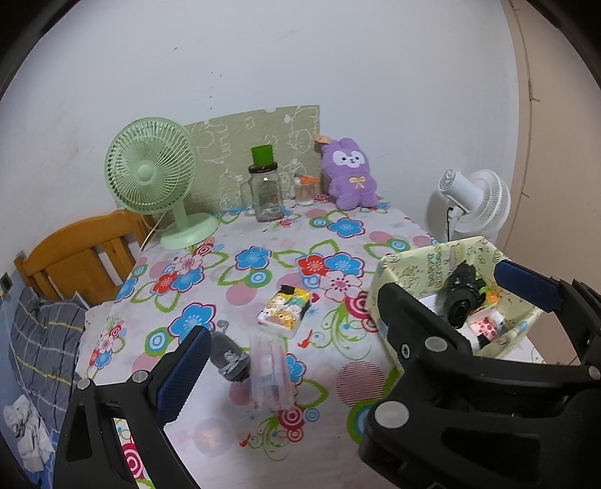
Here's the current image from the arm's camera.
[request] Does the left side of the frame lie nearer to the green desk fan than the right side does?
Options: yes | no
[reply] yes
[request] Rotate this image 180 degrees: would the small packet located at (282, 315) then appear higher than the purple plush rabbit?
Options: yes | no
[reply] yes
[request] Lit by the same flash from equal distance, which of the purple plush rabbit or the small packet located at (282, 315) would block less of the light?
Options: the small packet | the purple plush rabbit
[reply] the small packet
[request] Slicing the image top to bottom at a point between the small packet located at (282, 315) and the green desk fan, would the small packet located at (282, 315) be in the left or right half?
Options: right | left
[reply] right
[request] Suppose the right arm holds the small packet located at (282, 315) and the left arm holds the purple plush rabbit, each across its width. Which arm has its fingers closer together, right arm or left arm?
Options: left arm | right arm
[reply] right arm
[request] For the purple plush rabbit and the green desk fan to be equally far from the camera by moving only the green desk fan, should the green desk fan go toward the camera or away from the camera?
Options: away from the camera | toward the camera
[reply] away from the camera
